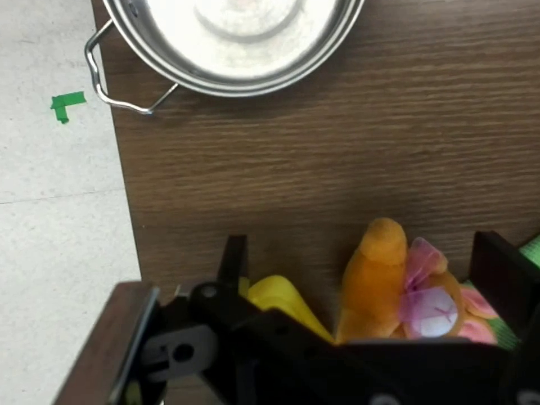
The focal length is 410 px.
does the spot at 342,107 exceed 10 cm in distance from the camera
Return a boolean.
true
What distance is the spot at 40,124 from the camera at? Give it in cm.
97.3 cm
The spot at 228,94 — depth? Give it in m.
0.182 m
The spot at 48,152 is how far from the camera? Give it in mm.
988 mm
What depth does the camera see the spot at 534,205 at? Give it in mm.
197 mm
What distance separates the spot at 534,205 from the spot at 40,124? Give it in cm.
102.9 cm
